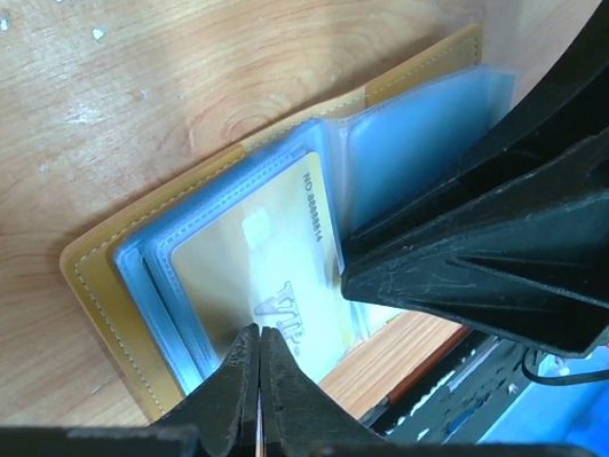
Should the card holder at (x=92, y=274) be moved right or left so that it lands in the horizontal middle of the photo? Right
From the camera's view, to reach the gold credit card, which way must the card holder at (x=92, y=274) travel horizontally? Right
